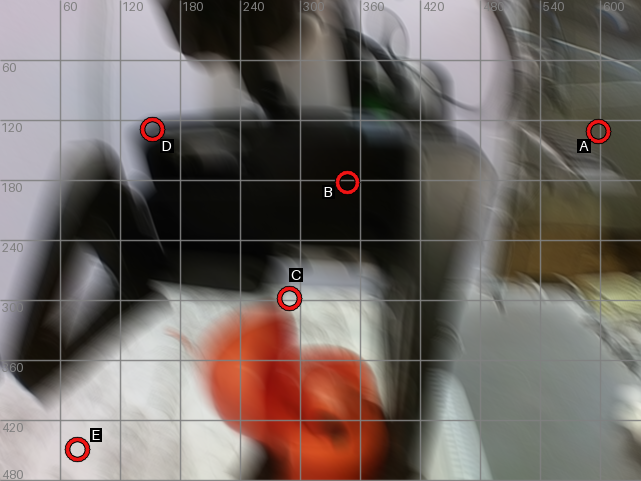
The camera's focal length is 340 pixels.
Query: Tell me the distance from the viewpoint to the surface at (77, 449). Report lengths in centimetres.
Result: It's roughly 31.1 centimetres from the lens.
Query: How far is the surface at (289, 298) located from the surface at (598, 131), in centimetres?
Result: About 282.7 centimetres, straight-line.
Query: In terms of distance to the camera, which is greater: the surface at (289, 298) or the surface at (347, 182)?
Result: The surface at (289, 298) sits farther back.
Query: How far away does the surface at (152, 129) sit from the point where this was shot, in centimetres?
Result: Close to 10.9 centimetres.
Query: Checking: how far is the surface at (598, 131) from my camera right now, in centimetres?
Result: I'd estimate 202.9 centimetres.
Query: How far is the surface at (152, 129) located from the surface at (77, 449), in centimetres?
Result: Around 46.2 centimetres, point to point.
